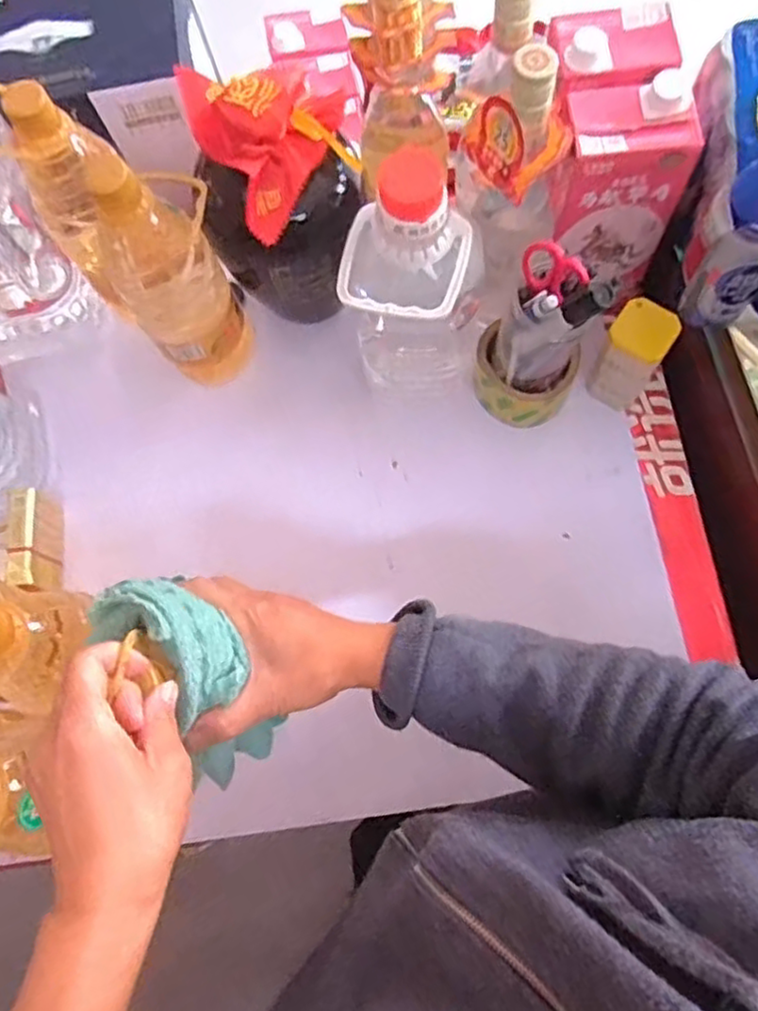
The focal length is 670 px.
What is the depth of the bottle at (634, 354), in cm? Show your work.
Edge pixels: (659, 305), (599, 401)
True span ≈ 10.1 cm
Span in pixels = √((659 − 599)² + (401 − 305)²) = 113 px
Depth = focal length × true span ÷ span in pixels = 670 × 10.1 ÷ 113 = 59.9 cm
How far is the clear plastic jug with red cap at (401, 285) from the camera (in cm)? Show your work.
Edge pixels: (429, 149), (389, 393)
True span ≈ 19.8 cm
Span in pixels = √((429 − 389)² + (393 − 149)²) = 247 px
Depth = focal length × true span ÷ span in pixels = 670 × 19.8 ÷ 247 = 53.7 cm
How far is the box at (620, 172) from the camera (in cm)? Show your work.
Edge pixels: (638, 85), (613, 305)
True span ≈ 18.3 cm
Span in pixels = √((638 − 613)² + (305 − 85)²) = 221 px
Depth = focal length × true span ÷ span in pixels = 670 × 18.3 ÷ 221 = 55.5 cm
